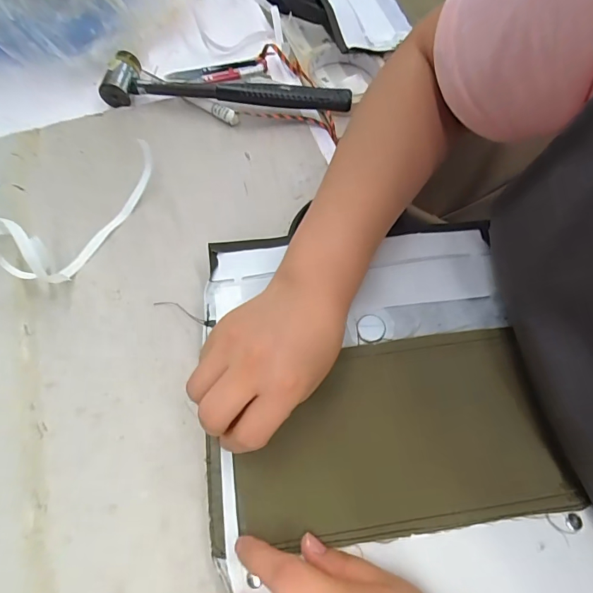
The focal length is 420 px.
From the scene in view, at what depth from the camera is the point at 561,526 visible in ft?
0.855

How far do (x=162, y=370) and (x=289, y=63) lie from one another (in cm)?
33.1

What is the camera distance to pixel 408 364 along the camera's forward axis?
0.994 feet

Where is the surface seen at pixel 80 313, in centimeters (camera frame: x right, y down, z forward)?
(-17.2, 1.3, 33.4)

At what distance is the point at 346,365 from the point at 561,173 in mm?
175

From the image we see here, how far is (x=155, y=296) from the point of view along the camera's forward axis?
337mm

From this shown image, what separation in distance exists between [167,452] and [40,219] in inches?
9.18

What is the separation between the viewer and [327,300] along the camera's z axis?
10.92 inches

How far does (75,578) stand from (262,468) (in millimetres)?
128

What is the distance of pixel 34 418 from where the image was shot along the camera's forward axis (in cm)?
29.8

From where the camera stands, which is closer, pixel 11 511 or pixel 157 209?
pixel 11 511

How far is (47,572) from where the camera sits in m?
0.257

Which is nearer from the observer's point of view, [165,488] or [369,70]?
[165,488]

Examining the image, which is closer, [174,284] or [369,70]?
[174,284]

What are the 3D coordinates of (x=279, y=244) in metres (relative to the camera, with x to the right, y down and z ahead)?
(-0.013, -0.042, 0.336)

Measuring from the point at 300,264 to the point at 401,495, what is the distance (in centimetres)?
16.5

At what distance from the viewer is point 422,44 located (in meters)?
0.298

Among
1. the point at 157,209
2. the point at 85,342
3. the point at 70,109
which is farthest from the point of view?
the point at 70,109

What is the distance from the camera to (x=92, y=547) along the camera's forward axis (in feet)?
0.863

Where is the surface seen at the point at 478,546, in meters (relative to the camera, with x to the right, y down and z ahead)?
(0.111, 0.153, 0.256)

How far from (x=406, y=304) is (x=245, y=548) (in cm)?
19.6

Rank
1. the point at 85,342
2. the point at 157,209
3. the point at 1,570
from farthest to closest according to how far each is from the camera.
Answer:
the point at 157,209
the point at 85,342
the point at 1,570

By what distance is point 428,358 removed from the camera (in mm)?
305
